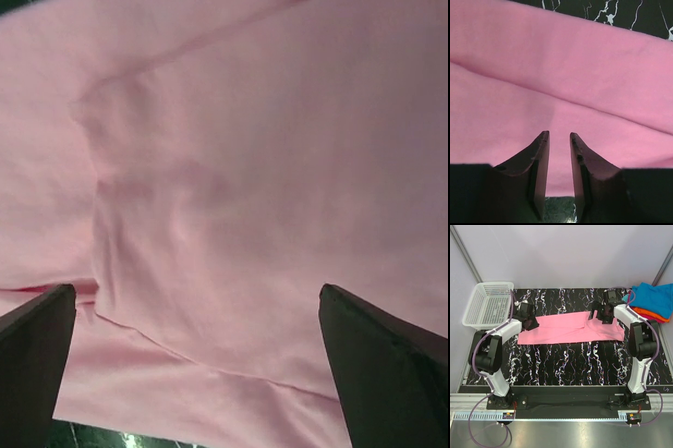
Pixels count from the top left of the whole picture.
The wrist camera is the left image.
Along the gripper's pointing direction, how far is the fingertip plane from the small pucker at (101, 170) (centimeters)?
Around 6.8 centimeters forward.
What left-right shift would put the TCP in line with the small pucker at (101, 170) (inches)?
Estimate: 1.7 inches to the left.
